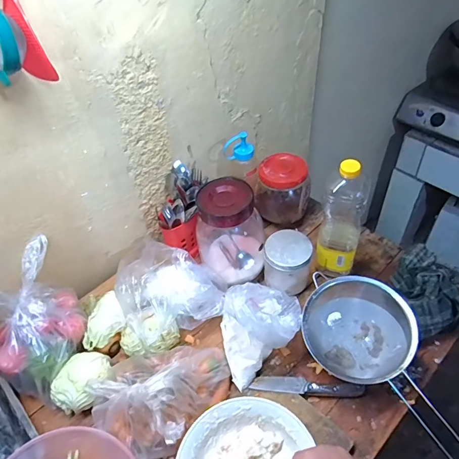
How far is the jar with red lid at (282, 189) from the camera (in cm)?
85.7
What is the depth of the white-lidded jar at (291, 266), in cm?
75.0
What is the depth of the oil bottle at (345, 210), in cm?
71.7
